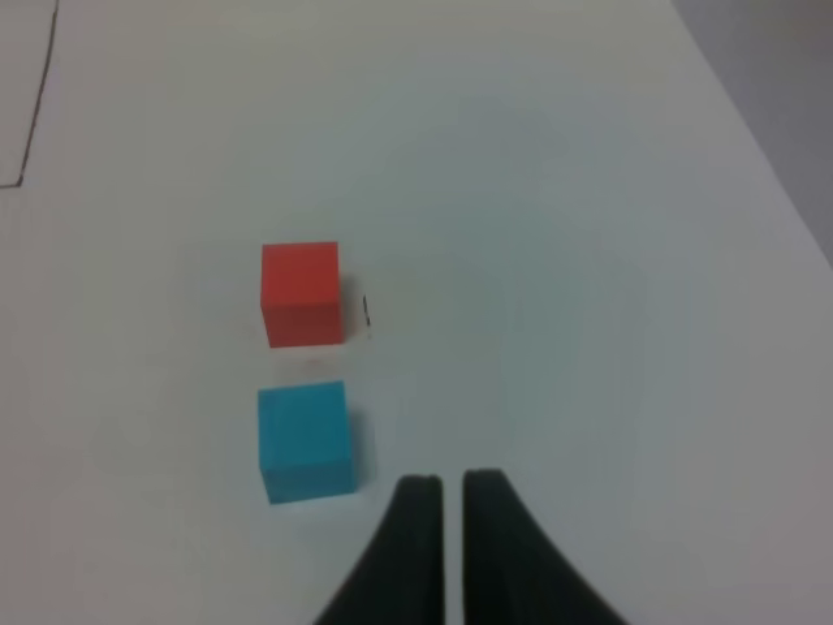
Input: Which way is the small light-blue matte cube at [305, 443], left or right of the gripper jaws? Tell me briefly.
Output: Looks like left.
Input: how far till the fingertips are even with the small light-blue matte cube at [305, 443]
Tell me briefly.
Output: Still 19.9 cm.
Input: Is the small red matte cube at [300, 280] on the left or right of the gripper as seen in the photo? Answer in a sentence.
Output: I'd say left.
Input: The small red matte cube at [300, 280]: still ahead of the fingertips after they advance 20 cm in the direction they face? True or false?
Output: True.
